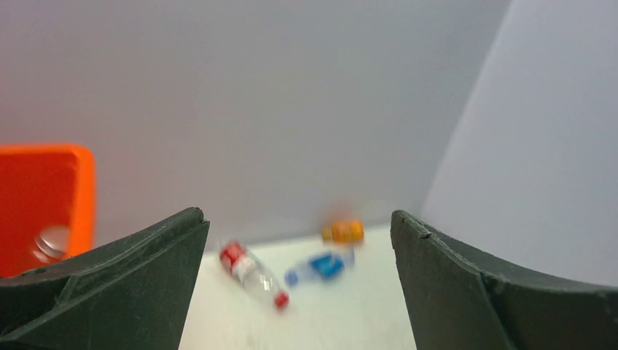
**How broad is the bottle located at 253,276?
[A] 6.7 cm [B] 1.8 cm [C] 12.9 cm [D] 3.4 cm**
[A] 6.7 cm

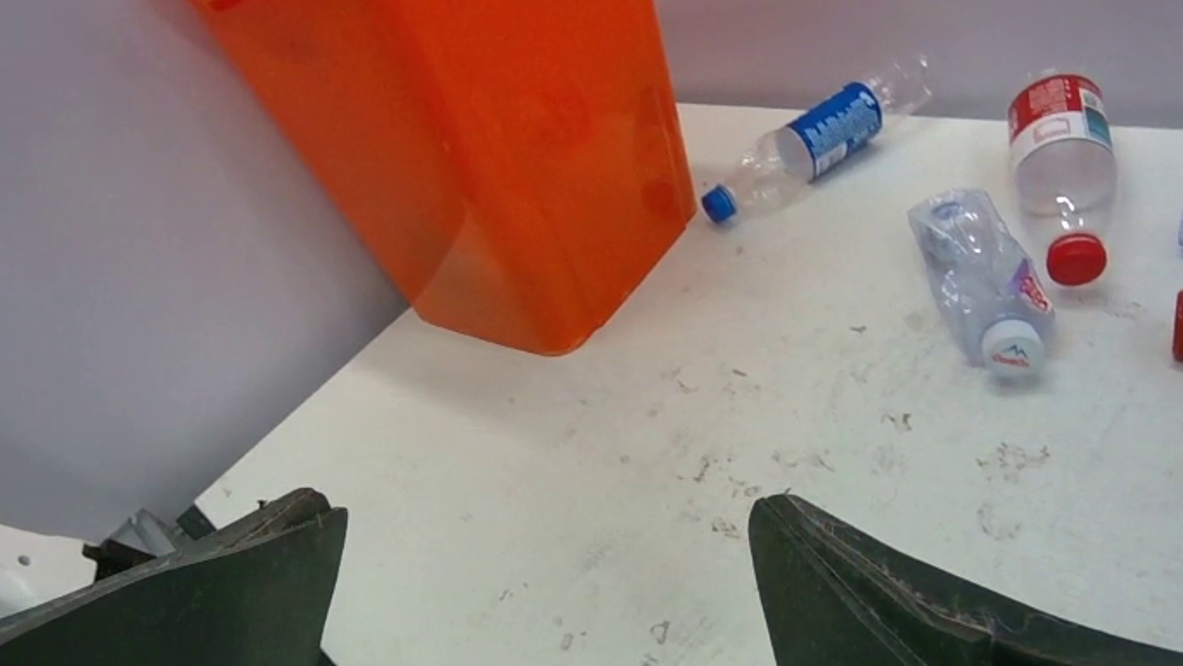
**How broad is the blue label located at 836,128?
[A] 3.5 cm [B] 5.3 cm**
[B] 5.3 cm

